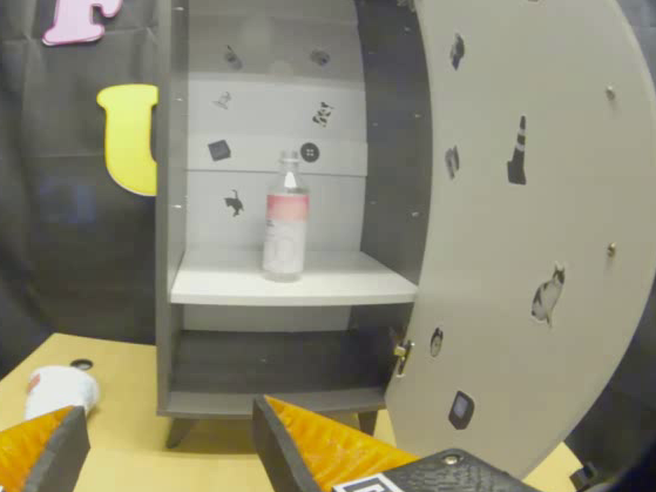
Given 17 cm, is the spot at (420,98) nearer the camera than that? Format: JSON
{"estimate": false}
